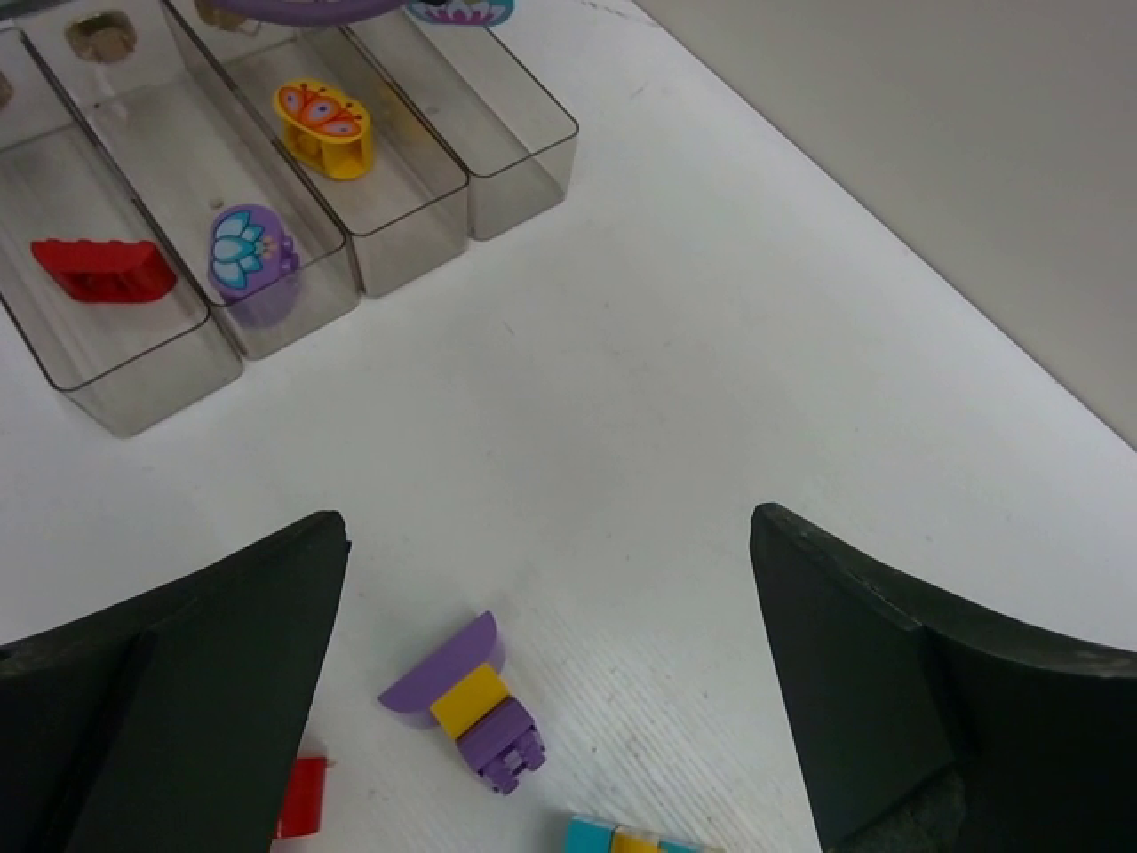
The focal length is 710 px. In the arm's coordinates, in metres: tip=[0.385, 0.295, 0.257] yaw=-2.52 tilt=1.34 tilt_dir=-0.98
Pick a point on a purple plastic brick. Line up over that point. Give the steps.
Purple plastic brick: pixel (475, 647)
Where the gripper would land: (500, 667)
Error right in the picture ≈ -0.013 m
Error up in the picture ≈ 0.007 m
Picture right, in the arm's axes = (cos(yaw), sin(yaw)) = (cos(-2.52), sin(-2.52)) = (-0.813, -0.582)
Picture up, in the arm's axes = (-sin(yaw), cos(yaw)) = (0.582, -0.813)
Move = error right × picture right + error up × picture up = -0.013 × (-0.813, -0.582) + 0.007 × (0.582, -0.813) = (0.015, 0.002) m
Target = tip + move = (0.385, 0.295) + (0.015, 0.002) = (0.400, 0.297) m
Distance to move = √(0.015² + 0.002²) = 0.015 m
Lined up to begin with (within 0.02 m)? 0.015 < 0.02, so yes
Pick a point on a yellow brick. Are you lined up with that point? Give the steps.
Yellow brick: pixel (480, 692)
Where the gripper would land: (500, 667)
Error right in the picture ≈ -0.010 m
Error up in the picture ≈ -0.014 m
Picture right, in the arm's axes = (cos(yaw), sin(yaw)) = (cos(-2.52), sin(-2.52)) = (-0.813, -0.582)
Picture up, in the arm's axes = (-sin(yaw), cos(yaw)) = (0.582, -0.813)
Move = error right × picture right + error up × picture up = -0.010 × (-0.813, -0.582) + (-0.014) × (0.582, -0.813) = (0.000, 0.017) m
Target = tip + move = (0.385, 0.295) + (0.000, 0.017) = (0.385, 0.312) m
Distance to move = √(0.000² + 0.017²) = 0.017 m
Lined up (within 0.02 m)? 0.017 < 0.02, so yes
